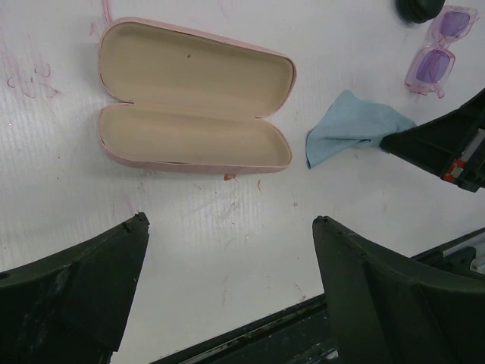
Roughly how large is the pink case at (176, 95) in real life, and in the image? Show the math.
True size ≈ 15.2 cm
Edges: (108, 92), (284, 102)
Size in pixels = √((284 − 108)² + (102 − 92)²) = 176 px
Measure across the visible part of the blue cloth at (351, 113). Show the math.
True size ≈ 7.0 cm
Edges: (344, 92), (362, 146)
Size in pixels = √((362 − 344)² + (146 − 92)²) = 57 px
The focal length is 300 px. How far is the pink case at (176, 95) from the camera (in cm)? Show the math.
Depth = focal length × true size ÷ size in pixels = 300 × 15.2 ÷ 176 = 25.9 cm
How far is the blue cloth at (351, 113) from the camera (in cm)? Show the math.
Depth = focal length × true size ÷ size in pixels = 300 × 7.0 ÷ 57 = 36.8 cm
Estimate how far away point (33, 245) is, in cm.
21.2
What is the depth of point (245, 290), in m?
0.304
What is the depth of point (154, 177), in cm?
25.0
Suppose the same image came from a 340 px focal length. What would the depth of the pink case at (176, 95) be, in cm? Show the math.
Depth = focal length × true size ÷ size in pixels = 340 × 15.2 ÷ 176 = 29.4 cm
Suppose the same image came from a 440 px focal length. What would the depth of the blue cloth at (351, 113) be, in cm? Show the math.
Depth = focal length × true size ÷ size in pixels = 440 × 7.0 ÷ 57 = 54.0 cm
